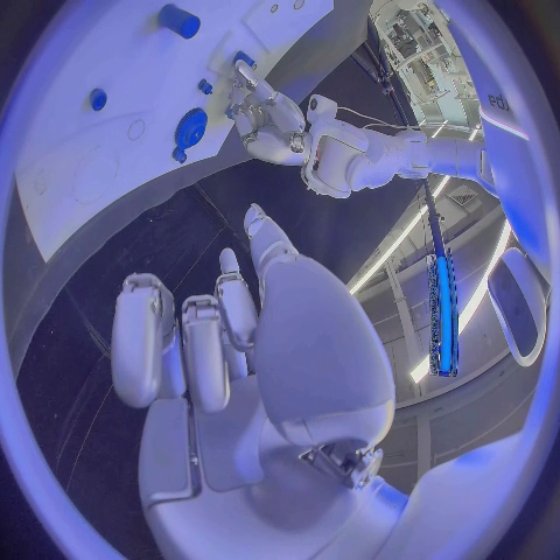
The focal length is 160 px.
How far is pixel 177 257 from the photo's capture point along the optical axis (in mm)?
773

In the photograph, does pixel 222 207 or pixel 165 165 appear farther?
pixel 222 207

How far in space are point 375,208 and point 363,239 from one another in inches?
9.18

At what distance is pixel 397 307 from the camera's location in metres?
2.034

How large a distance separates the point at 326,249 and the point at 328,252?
0.036m

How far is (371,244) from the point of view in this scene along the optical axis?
1.210 metres

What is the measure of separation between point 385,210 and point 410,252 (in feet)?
7.412

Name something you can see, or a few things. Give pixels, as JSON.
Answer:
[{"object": "bright light strip", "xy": [441, 313]}]

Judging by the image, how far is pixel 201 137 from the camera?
0.212 meters

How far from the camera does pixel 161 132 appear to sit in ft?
0.492

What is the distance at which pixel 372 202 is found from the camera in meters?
1.047

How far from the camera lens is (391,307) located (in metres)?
2.324

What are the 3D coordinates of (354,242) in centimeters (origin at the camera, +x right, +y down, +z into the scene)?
(65.6, -24.8, 118.8)

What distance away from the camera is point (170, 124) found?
15.4 centimetres

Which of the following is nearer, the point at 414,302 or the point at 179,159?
the point at 179,159

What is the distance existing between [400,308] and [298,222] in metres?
2.116

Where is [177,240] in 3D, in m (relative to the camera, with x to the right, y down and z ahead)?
(-0.547, -0.176, 0.785)

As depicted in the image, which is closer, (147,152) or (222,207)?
(147,152)
